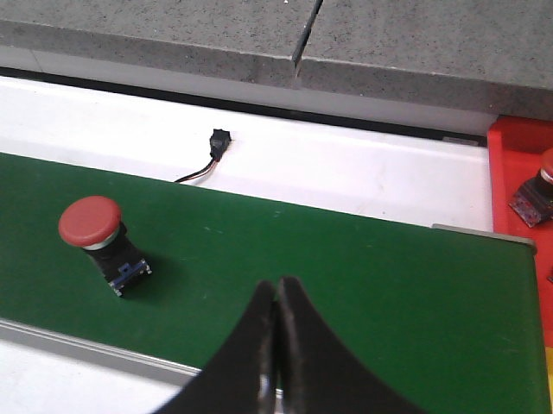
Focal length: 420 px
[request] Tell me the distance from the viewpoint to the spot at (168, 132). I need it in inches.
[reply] Close to 20.4 inches.
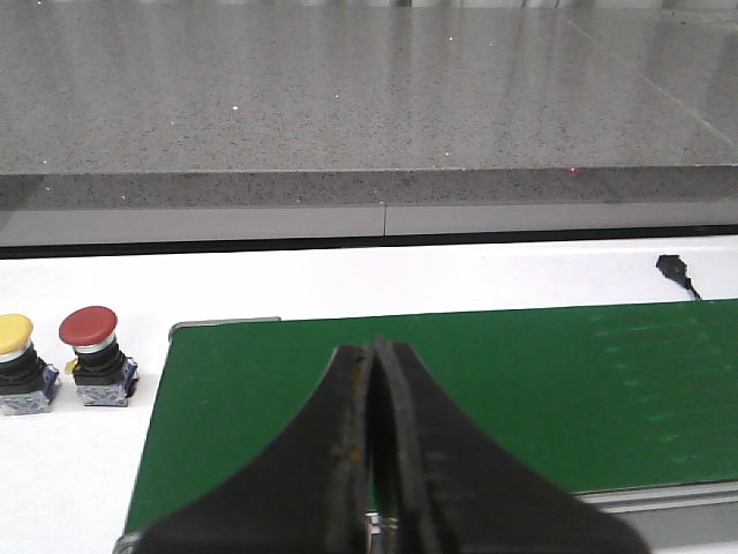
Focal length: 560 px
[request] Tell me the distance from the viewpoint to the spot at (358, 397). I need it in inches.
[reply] Close to 3.6 inches.
